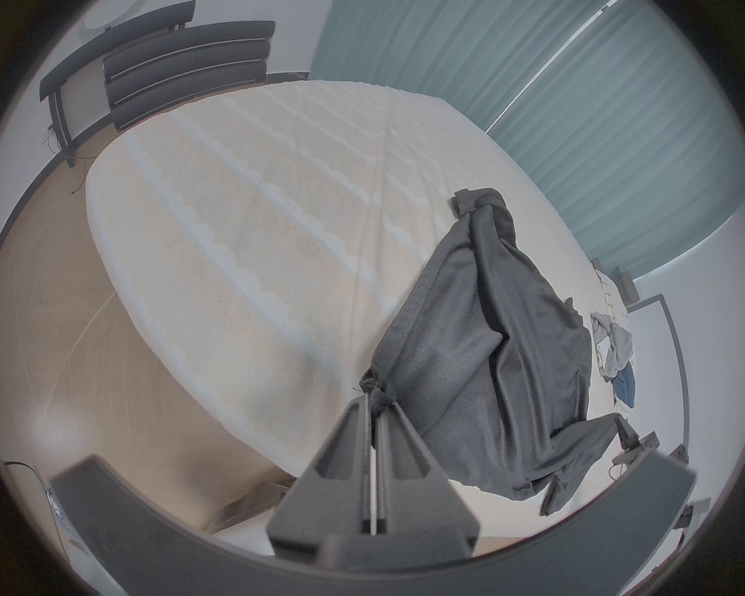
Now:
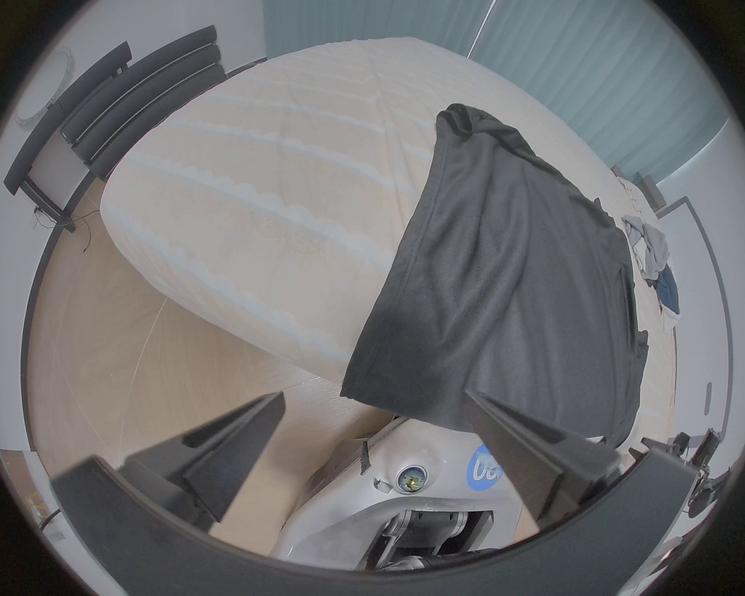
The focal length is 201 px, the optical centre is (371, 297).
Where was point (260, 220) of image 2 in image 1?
[208, 275]
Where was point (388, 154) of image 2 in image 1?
[363, 231]
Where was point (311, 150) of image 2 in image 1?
[286, 206]
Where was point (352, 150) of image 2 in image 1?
[327, 216]
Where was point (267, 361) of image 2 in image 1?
hidden
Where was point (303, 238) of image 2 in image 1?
[243, 310]
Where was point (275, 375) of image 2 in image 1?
hidden
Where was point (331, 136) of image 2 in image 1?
[314, 193]
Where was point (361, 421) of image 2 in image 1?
hidden
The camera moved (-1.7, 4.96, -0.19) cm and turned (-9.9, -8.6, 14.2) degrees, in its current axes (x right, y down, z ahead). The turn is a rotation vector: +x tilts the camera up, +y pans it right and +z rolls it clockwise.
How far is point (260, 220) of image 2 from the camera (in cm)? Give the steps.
Match in image 1: (208, 275)
Lens distortion: too large to triangulate
Estimated depth ≈ 13.9 cm
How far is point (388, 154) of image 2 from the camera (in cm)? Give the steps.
Match in image 1: (363, 231)
Lens distortion: too large to triangulate
Estimated depth ≈ 17.8 cm
